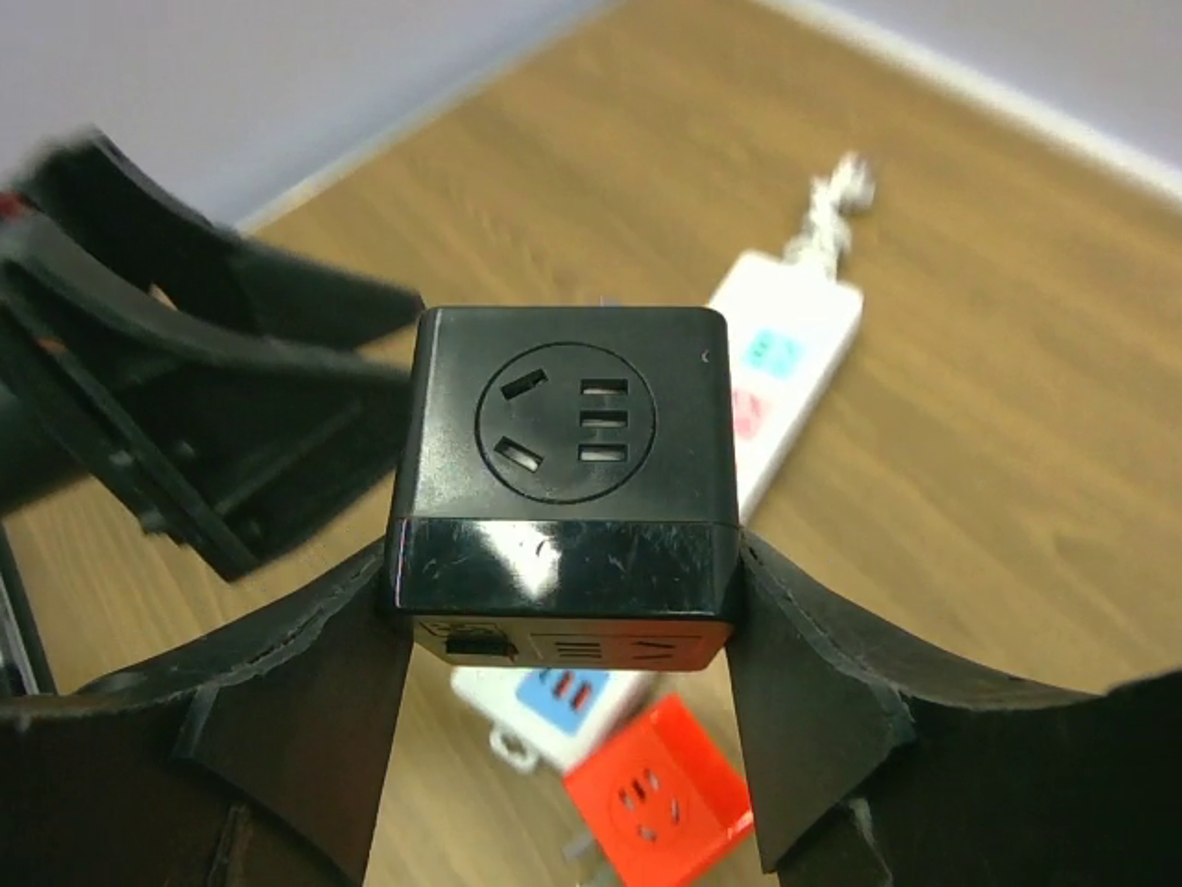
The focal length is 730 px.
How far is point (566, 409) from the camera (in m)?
0.128
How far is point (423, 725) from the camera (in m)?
0.364
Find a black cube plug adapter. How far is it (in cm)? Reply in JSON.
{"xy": [564, 462], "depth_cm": 12.5}
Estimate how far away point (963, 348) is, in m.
0.416
